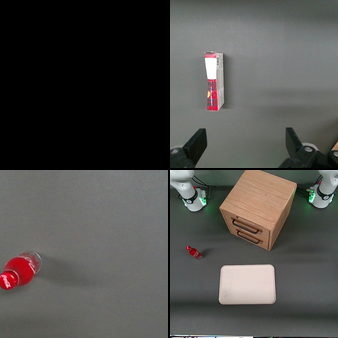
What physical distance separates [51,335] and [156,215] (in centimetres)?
35.8

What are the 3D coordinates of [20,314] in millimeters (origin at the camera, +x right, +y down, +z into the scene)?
(-147, 141, 584)

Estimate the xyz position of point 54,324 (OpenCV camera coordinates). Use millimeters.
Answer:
(-68, 165, 588)

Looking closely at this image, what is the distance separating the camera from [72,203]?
0.562 m

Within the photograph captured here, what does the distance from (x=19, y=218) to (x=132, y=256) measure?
0.258 metres

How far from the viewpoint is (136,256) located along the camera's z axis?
578mm

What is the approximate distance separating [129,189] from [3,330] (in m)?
0.422

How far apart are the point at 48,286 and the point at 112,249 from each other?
6.51 inches

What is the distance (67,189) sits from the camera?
21.97 inches

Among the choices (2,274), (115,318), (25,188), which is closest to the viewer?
(2,274)

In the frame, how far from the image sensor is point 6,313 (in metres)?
0.582

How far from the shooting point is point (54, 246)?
570mm

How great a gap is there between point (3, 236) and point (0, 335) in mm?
230

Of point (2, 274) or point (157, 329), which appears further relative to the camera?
point (157, 329)

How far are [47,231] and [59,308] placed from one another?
6.89 inches

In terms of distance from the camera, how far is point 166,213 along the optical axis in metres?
0.570

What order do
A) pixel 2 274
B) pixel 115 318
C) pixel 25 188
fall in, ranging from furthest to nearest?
pixel 115 318, pixel 25 188, pixel 2 274

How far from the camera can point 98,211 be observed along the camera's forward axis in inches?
22.25

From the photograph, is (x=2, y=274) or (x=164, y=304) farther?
(x=164, y=304)

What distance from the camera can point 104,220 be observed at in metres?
0.567

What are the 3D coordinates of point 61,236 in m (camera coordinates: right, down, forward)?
(-0.049, -0.036, 0.568)

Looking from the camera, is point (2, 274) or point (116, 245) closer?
point (2, 274)

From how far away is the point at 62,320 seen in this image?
1.929 ft
